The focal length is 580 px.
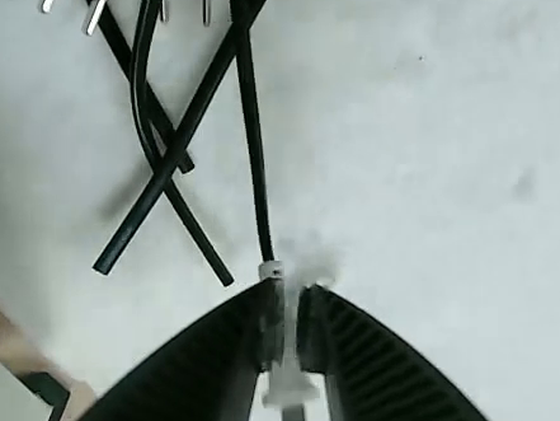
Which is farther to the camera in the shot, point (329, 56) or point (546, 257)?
point (546, 257)

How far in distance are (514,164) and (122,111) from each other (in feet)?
0.445

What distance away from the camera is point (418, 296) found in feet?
0.724

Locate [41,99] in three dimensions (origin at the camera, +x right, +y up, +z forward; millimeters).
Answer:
(-73, 34, 183)

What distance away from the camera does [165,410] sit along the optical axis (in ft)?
0.305

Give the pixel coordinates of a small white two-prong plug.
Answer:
(285, 380)

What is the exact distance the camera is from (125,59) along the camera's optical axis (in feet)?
0.582

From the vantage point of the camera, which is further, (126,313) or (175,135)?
(126,313)

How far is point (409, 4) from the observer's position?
0.180m

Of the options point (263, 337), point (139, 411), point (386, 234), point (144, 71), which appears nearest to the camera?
point (139, 411)

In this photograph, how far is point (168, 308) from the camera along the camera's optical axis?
0.700 feet

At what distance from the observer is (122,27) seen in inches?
6.93

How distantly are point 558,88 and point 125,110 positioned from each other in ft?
0.474

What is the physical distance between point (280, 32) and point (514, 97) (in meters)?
0.083

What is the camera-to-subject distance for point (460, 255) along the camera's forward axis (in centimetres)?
21.5

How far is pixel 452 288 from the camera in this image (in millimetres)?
221

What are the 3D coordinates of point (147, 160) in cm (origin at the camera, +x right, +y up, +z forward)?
(-4.2, 1.6, 18.8)

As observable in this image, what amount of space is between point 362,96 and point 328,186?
0.033 metres
